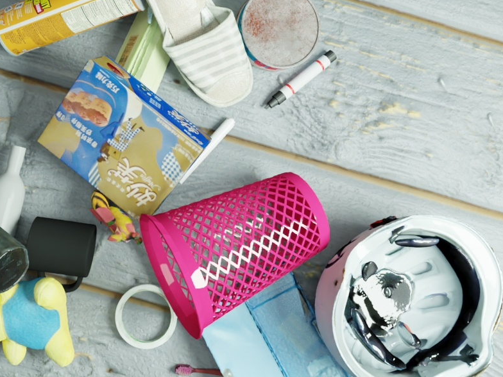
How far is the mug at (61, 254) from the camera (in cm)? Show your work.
Edges: (65, 220), (65, 292)
True size parallel to the image plane ≈ 10.6 cm
Size in the image = 292 - 220 = 72 px
Focal length ≈ 590 px
Depth = focal length * true size / size in the image = 590 * 10.6 / 72 = 86.9 cm
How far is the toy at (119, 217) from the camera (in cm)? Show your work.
Edges: (96, 190), (127, 241)
True size parallel to the image plane ≈ 8.9 cm
Size in the image = sqrt((127 - 96)^2 + (241 - 190)^2) = 60 px
Depth = focal length * true size / size in the image = 590 * 8.9 / 60 = 87.5 cm
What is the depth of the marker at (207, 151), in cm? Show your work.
Edges: (233, 118), (179, 181)
True size parallel to the image plane ≈ 13.0 cm
Size in the image = sqrt((233 - 179)^2 + (181 - 118)^2) = 83 px
Depth = focal length * true size / size in the image = 590 * 13.0 / 83 = 92.4 cm
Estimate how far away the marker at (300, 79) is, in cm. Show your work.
Edges: (265, 107), (334, 53)
True size parallel to the image plane ≈ 14.2 cm
Size in the image = sqrt((334 - 265)^2 + (107 - 53)^2) = 88 px
Depth = focal length * true size / size in the image = 590 * 14.2 / 88 = 95.2 cm
